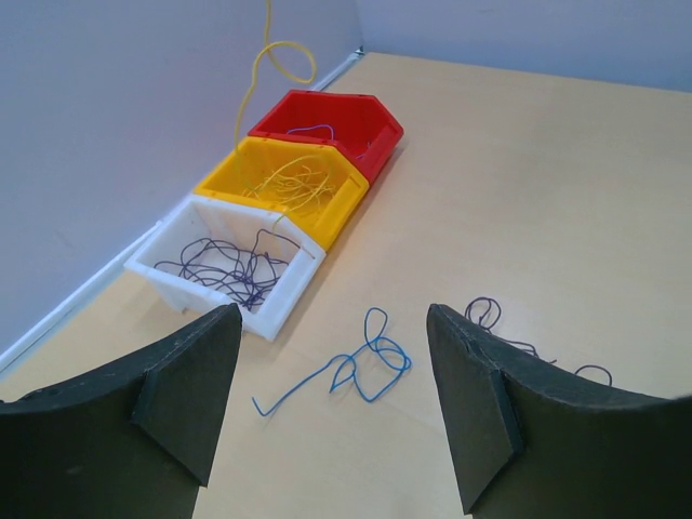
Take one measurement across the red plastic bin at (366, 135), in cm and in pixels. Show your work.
True size ≈ 18.1 cm
Edge pixels: (279, 102), (393, 148)
Size in the image = √((393 - 279)² + (148 - 102)²) = 123 px
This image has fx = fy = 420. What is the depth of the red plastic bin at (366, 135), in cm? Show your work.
Distance from the camera = focal length · true size / size in the image = 420 · 18.1 / 123 = 61.8 cm
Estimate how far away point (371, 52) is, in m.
0.85
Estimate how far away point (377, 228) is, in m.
0.53
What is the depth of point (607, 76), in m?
0.64
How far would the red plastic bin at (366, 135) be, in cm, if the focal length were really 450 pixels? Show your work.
Distance from the camera = focal length · true size / size in the image = 450 · 18.1 / 123 = 66.2 cm
